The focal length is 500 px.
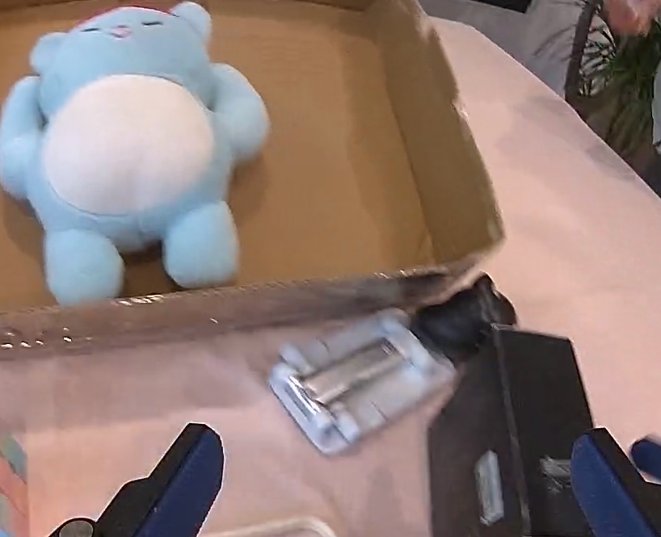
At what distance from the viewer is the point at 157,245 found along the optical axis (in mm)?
312

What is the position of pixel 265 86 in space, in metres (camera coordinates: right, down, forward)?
(-0.059, -0.158, 0.418)

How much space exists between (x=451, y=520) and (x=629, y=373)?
23.5 cm

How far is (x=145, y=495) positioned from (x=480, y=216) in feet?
0.965

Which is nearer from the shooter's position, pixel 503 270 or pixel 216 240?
pixel 216 240

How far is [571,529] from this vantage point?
15.3cm

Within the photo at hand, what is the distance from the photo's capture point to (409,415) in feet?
0.954

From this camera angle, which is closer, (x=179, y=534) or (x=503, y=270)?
(x=179, y=534)

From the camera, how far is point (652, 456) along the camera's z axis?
0.744ft

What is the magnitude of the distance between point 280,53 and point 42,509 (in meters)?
0.409

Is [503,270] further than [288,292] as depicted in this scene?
Yes

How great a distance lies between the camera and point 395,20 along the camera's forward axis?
0.449 meters

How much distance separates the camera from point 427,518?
0.246 meters

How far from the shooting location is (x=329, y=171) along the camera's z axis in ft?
1.303

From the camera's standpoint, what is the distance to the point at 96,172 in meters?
0.252

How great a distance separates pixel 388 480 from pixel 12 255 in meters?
0.281

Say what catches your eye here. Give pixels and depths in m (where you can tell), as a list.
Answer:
- clear pack [362, 388]
- pink counter [592, 202]: 0.548 m
- blue bear [132, 153]: 0.260 m
- carton [148, 315]: 0.252 m

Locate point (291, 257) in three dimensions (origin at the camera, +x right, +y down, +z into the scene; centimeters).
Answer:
(-2.8, -0.8, 35.4)
